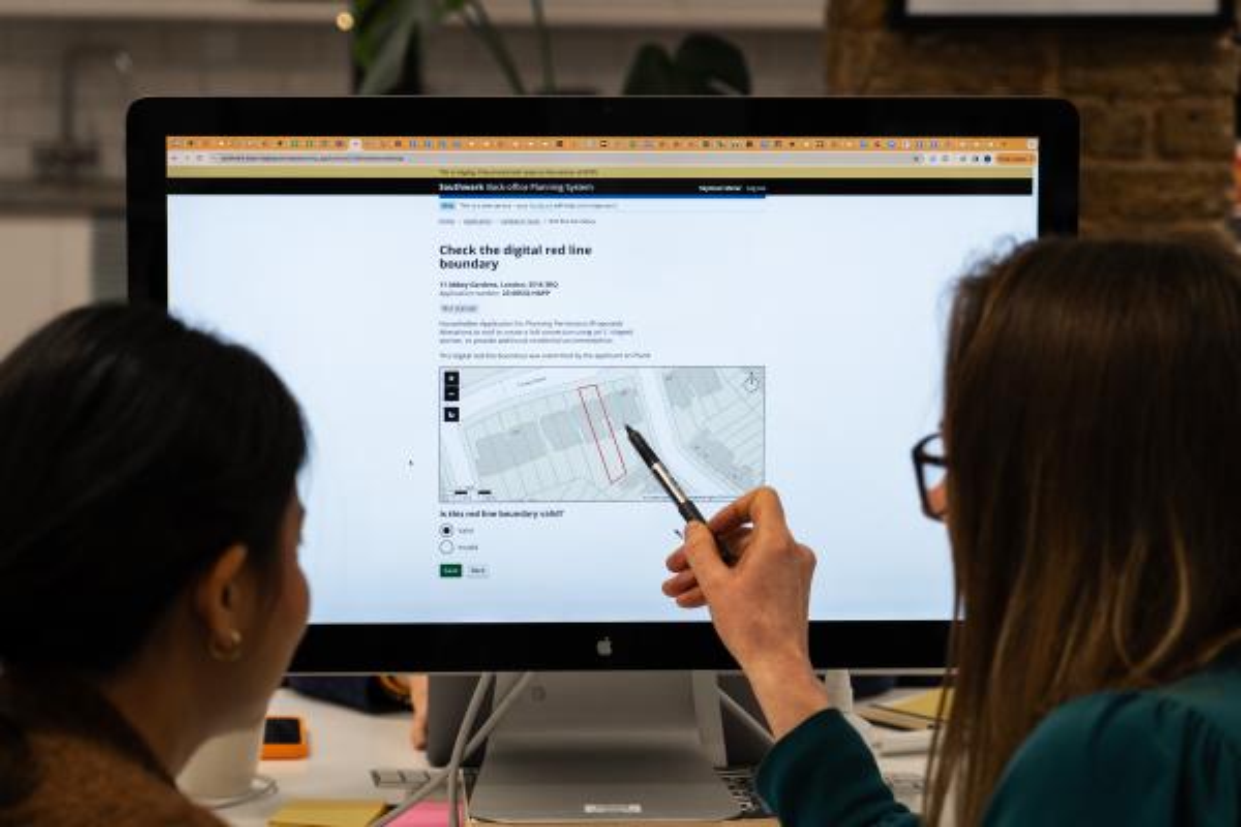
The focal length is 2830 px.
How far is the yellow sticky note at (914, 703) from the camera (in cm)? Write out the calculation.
Opposite edges: (888, 706), (947, 699)
Physical span ~ 4.5 cm
Span in pixels = sqrt((947 - 888)**2 + (706 - 699)**2) = 59 px
Depth = focal length * physical span / span in pixels = 2830 * 4.5 / 59 = 215.8 cm
